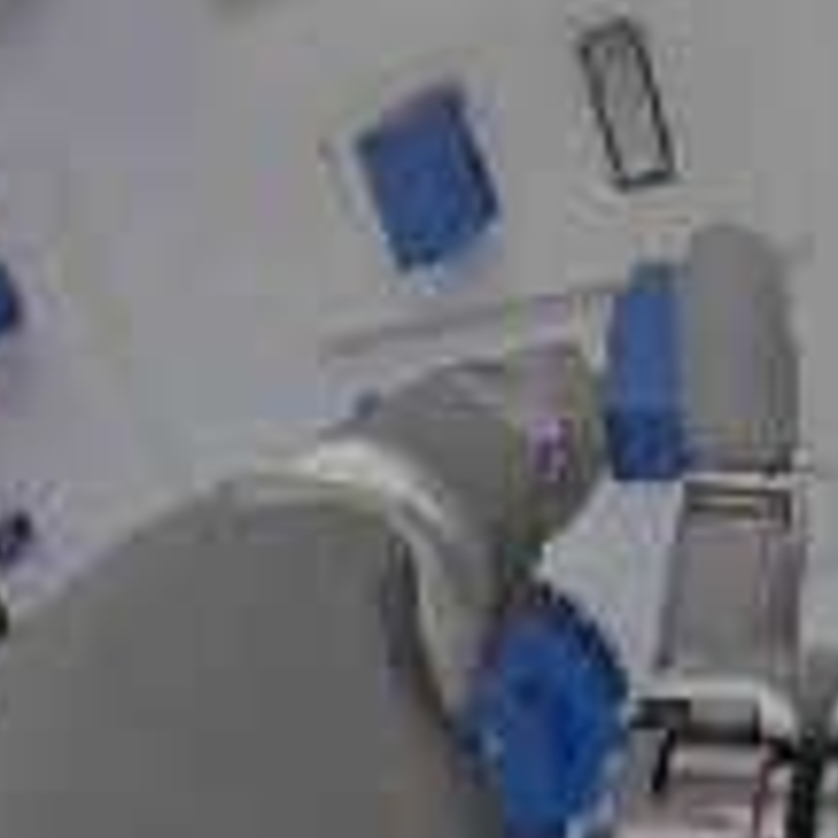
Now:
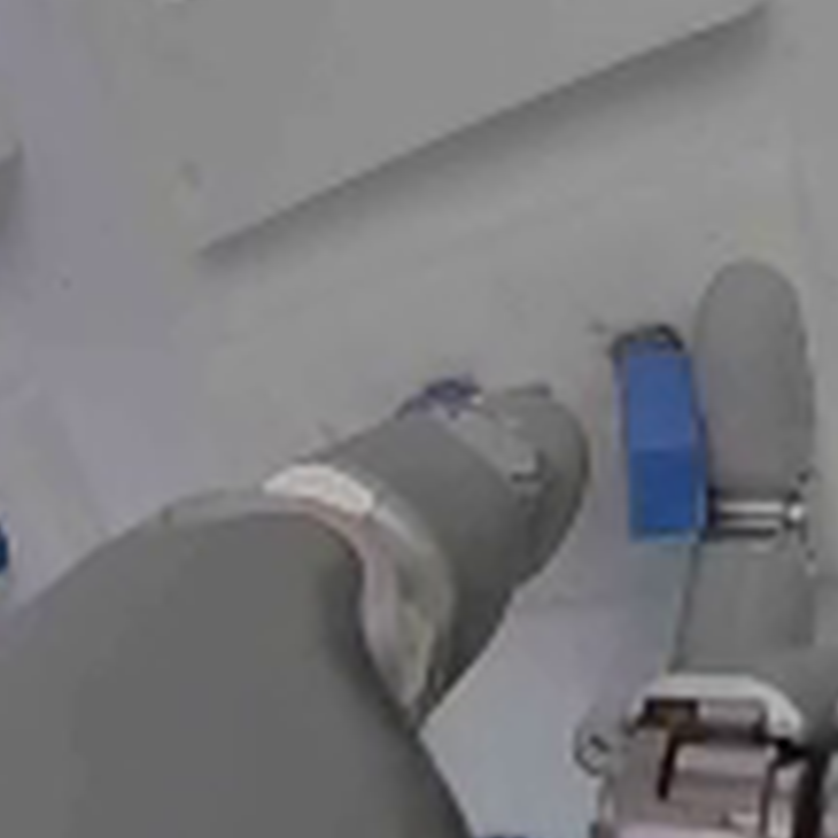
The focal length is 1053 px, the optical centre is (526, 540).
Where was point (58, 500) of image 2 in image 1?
[69, 254]
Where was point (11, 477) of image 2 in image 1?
[25, 232]
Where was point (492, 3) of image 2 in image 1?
out of view
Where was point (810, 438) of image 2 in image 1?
[751, 106]
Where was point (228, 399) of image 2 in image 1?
[235, 124]
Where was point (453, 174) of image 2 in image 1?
out of view
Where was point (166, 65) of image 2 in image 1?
out of view
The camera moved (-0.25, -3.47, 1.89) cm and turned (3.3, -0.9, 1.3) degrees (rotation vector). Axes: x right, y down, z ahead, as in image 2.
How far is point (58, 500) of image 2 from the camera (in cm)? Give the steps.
Same point in image 1: (69, 254)
Lens distortion: too large to triangulate
Depth by eye ~ 23.7 cm
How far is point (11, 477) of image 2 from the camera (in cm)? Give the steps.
Same point in image 1: (25, 232)
Lens distortion: too large to triangulate
Depth by eye ~ 23.5 cm
